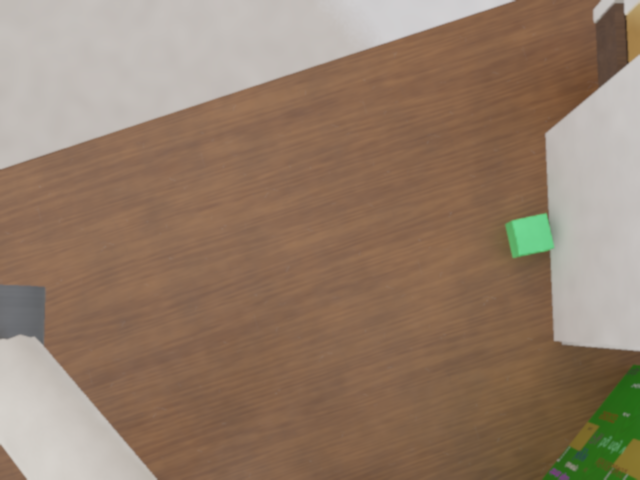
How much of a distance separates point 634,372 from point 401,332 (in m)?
0.22

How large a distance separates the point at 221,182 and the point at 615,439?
43.7 cm

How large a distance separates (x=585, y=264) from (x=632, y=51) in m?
0.18

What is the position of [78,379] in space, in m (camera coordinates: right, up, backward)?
(-0.234, -0.135, -0.945)

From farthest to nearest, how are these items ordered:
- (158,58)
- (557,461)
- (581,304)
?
(158,58) → (557,461) → (581,304)

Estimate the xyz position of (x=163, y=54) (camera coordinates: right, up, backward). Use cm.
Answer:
(-31.1, 36.9, -193.9)

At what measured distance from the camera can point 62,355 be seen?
947mm

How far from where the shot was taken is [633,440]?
0.80 meters

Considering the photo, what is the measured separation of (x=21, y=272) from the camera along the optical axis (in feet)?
3.13

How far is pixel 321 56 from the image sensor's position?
193.9 cm

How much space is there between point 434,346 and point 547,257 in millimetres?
142

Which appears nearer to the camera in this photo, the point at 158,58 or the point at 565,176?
the point at 565,176

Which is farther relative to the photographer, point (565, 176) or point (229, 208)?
point (229, 208)

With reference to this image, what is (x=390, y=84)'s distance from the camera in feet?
3.19

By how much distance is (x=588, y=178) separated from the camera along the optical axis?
818mm

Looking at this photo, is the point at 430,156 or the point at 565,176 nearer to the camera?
the point at 565,176

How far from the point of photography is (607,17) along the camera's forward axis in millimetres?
837

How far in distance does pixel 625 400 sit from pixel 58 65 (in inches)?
55.35

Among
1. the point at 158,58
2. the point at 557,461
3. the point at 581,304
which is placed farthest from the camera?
the point at 158,58

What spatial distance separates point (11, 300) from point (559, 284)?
0.54m

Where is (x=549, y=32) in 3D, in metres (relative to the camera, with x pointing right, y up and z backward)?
(0.230, 0.208, -0.975)

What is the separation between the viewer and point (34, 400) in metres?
0.54

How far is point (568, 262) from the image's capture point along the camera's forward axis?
2.916ft
